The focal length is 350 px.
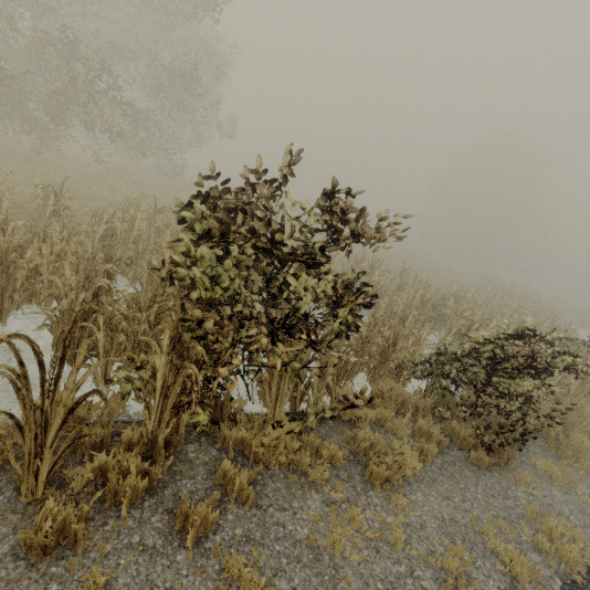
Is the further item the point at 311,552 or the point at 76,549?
the point at 311,552

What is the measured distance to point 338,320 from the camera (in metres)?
4.01

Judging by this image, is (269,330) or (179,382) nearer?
(179,382)

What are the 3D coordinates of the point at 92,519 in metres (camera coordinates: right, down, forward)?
(-1.89, 2.09, 3.16)

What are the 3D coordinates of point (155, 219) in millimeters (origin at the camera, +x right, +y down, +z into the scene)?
(-4032, -2172, 10026)

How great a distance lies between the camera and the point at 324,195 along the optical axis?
4.13m

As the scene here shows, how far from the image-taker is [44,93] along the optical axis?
15.0 metres

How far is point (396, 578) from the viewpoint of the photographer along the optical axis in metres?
3.76

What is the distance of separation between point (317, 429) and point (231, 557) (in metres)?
2.56

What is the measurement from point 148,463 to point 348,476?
2.73m

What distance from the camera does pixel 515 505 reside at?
5.66 m

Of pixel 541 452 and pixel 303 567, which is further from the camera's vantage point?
pixel 541 452

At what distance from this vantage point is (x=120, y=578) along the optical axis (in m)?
2.84

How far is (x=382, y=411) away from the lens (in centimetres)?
652

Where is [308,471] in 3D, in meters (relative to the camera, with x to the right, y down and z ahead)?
(0.18, 2.37, 4.73)

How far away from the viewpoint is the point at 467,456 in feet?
21.2

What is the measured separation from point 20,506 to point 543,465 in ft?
27.6

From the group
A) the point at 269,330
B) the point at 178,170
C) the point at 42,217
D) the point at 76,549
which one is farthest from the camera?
the point at 178,170

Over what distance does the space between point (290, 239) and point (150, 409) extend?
3010 mm

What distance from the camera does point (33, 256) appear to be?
19.6 feet

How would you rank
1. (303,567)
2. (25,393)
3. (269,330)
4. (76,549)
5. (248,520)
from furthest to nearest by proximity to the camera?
(269,330)
(248,520)
(303,567)
(76,549)
(25,393)
